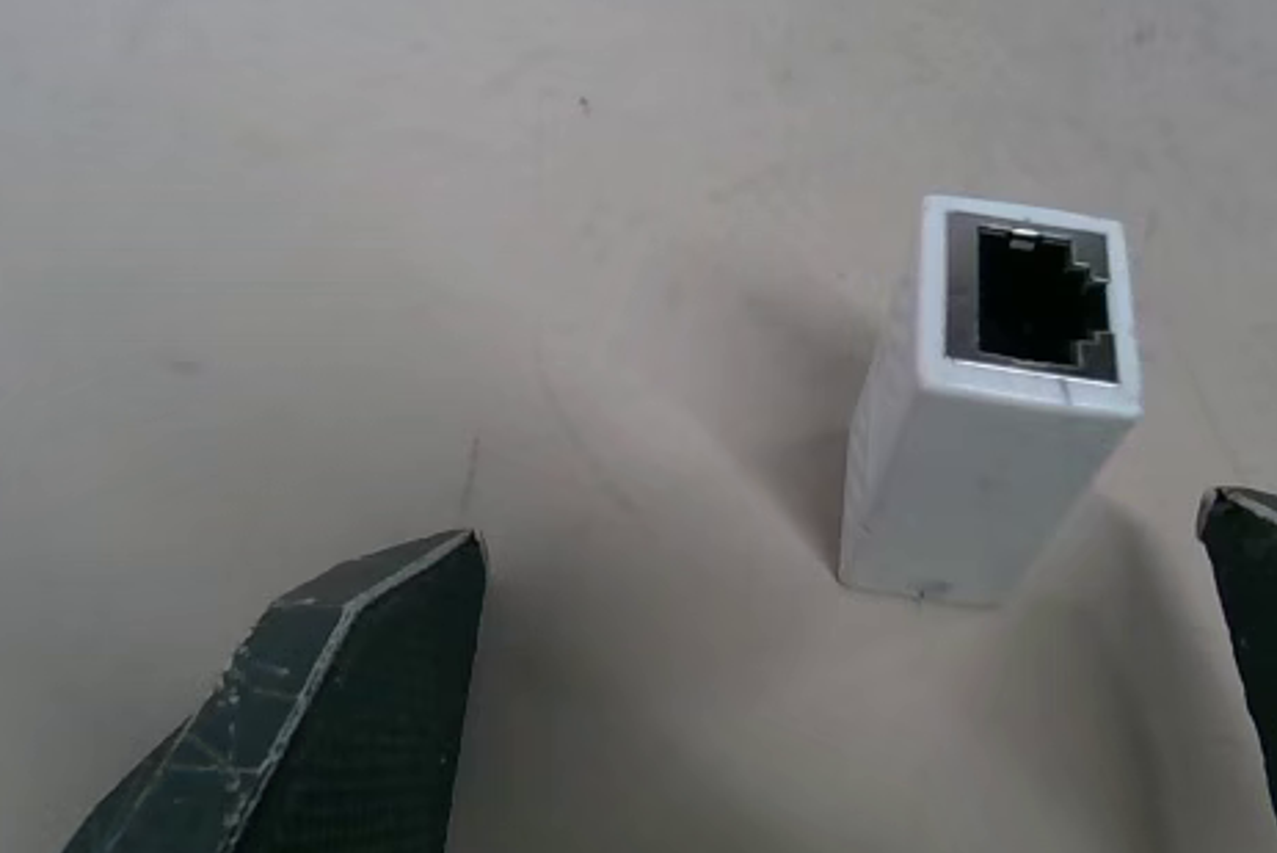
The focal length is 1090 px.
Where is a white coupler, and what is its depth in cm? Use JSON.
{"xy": [997, 398], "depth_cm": 8.1}
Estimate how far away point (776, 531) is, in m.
0.108
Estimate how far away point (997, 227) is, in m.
0.088
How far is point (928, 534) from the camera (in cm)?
9.5
